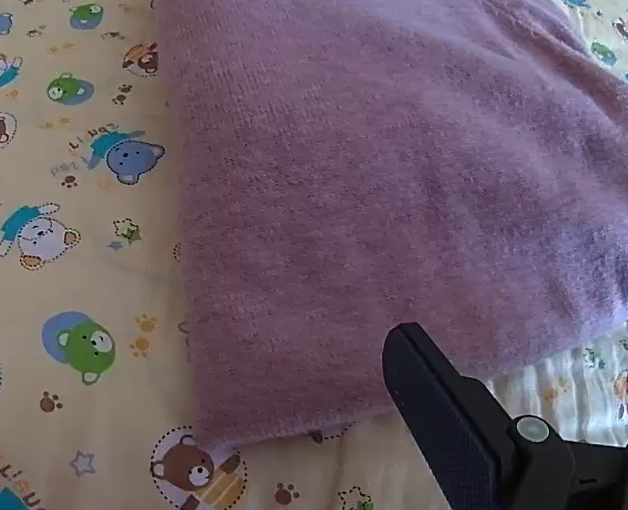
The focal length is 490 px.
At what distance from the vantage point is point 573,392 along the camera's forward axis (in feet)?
0.675

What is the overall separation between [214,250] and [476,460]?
0.364 feet

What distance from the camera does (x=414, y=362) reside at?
0.105 m

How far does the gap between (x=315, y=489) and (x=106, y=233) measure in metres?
0.136

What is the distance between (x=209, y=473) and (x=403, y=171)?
0.410 feet

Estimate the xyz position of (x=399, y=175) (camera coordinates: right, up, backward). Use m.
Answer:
(0.031, 0.027, -0.173)

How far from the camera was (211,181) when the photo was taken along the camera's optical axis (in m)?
0.165

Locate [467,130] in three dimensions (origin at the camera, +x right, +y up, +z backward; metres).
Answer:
(0.062, 0.046, -0.182)

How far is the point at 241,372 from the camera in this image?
0.153 metres

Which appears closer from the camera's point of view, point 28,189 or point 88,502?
point 88,502

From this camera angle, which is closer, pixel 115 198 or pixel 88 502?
pixel 88 502

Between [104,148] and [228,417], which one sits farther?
[104,148]

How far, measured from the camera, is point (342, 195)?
0.169 m

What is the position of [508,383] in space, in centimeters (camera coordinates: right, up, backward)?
(8.7, -5.7, -19.9)

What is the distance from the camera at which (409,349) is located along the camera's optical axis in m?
0.108

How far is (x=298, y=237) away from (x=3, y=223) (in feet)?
0.446

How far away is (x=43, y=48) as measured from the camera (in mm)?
252

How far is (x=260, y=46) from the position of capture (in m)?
0.182

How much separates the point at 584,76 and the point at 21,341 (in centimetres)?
28.6

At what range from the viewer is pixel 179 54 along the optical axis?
0.183 m

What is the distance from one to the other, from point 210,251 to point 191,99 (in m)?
0.059
